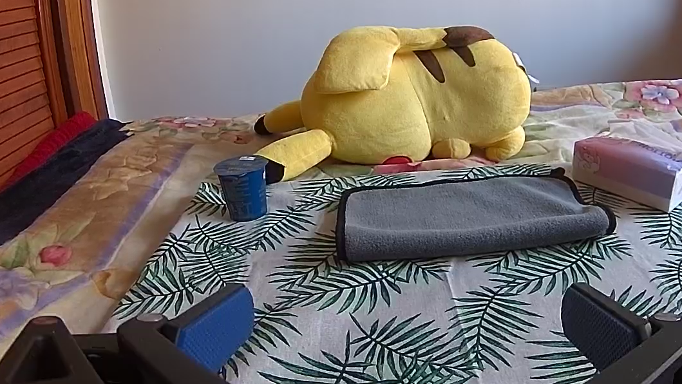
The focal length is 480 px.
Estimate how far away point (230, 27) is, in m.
1.65
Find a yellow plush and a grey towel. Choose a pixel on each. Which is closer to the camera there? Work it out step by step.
Yellow plush: pixel (386, 91), depth ~ 73.2 cm
Grey towel: pixel (504, 211), depth ~ 53.0 cm
Compare the depths: 53.0 < 73.2
Closer: grey towel
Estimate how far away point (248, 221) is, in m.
0.56
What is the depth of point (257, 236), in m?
0.52
